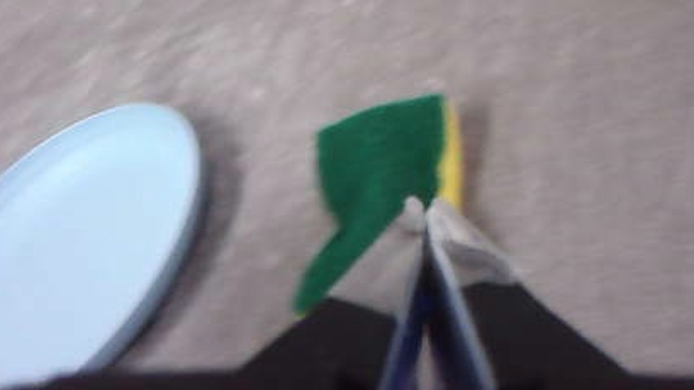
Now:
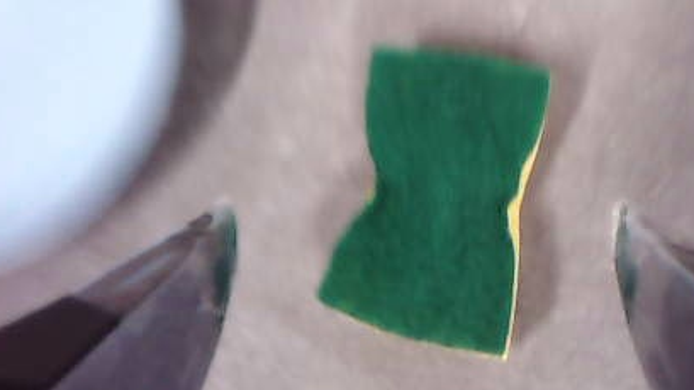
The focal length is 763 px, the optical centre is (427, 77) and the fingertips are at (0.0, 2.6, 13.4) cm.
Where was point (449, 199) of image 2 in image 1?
[381, 192]
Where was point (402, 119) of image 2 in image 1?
[341, 163]
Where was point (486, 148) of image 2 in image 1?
[404, 152]
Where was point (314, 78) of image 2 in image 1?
[292, 205]
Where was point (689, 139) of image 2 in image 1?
[574, 120]
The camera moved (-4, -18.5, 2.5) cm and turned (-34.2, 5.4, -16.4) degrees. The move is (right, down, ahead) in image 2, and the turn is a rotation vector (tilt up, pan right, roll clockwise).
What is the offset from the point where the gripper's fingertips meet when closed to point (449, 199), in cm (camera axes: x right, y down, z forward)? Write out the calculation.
Same point in image 1: (381, 192)
Lens distortion: small
Corrected for the turn = (381, 192) rotated by (34.2, -5.4, 16.4) degrees = (336, -317)
Disparity in y = -317 - 199 = -516 px
Pixels from centre = -317 - 77 = -394 px
Depth = (focal length × move down - pixels from centre × move ahead) / disparity = (763 × (-18.5) - (-394) × 2.5) / (-516) = (-14115.5 - (-985)) / (-516) = -13130.5 / (-516) = 25.4 cm
Right of the camera = (x - centre x) × depth / focal length = (449 - 427) × 25.4 / 763 = 0.7 cm
Down from the camera = (y - centre y) × depth / focal length = (199 - 77) × 25.4 / 763 = 4.1 cm
From the fingertips = (right, down, depth) - fingertips = (0.7, 4.1, 25.4) - (0.0, 2.6, 13.4) = (0.7, 1.5, 12.0) cm
Between the fingers? no
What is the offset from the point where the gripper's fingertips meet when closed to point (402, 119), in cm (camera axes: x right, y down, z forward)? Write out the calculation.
Same point in image 1: (341, 163)
Lens distortion: small
Corrected for the turn = (341, 163) rotated by (34.2, -5.4, 16.4) degrees = (298, -367)
Disparity in y = -367 - 119 = -486 px
Pixels from centre = -367 - 77 = -444 px
Depth = (focal length × move down - pixels from centre × move ahead) / disparity = (763 × (-18.5) - (-444) × 2.5) / (-486) = (-14115.5 - (-1110)) / (-486) = -13005.5 / (-486) = 26.8 cm
Right of the camera = (x - centre x) × depth / focal length = (402 - 427) × 26.8 / 763 = -0.9 cm
Down from the camera = (y - centre y) × depth / focal length = (119 - 77) × 26.8 / 763 = 1.5 cm
From the fingertips = (right, down, depth) - fingertips = (-0.9, 1.5, 26.8) - (0.0, 2.6, 13.4) = (-0.9, -1.1, 13.4) cm
Between the fingers? no
